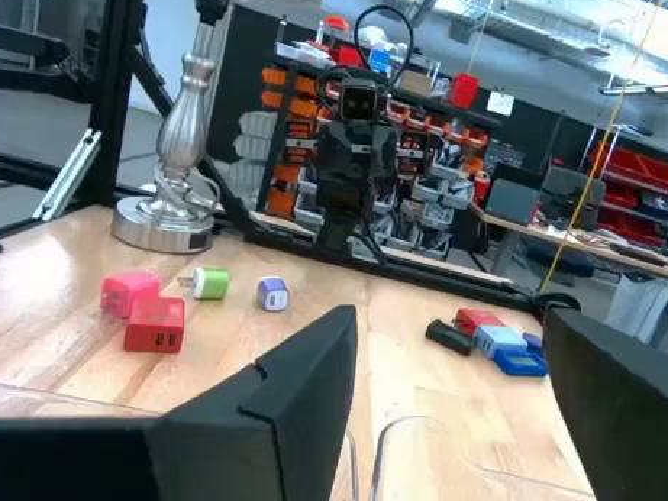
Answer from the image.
Tell me the sideways offset of the red block at column 158, row 313 relative to the end effector. Report lengths in m. Round it. Answer: 0.22 meters left
Depth estimate for the red block at column 158, row 313, please. Report lengths in m. Round it. Answer: ~0.40 meters
